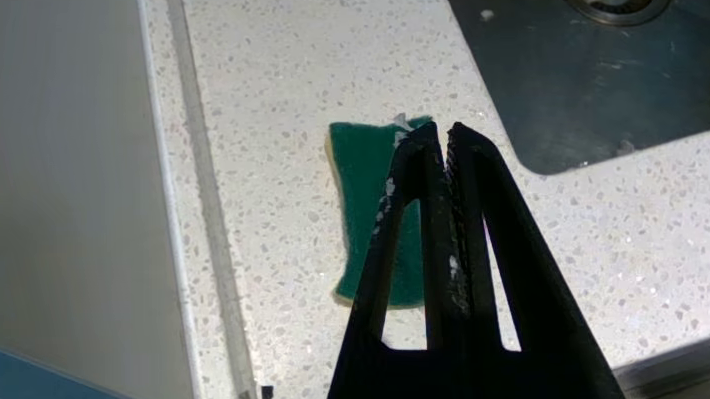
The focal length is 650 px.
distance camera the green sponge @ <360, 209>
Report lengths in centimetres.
around 32.2 cm
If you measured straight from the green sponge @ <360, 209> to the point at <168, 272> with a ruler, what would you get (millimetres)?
around 95 mm
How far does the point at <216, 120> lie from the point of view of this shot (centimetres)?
around 35.1 cm
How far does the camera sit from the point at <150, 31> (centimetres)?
around 36.8 cm
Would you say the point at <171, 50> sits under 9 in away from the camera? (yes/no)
no
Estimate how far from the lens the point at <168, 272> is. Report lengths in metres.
around 0.283 m
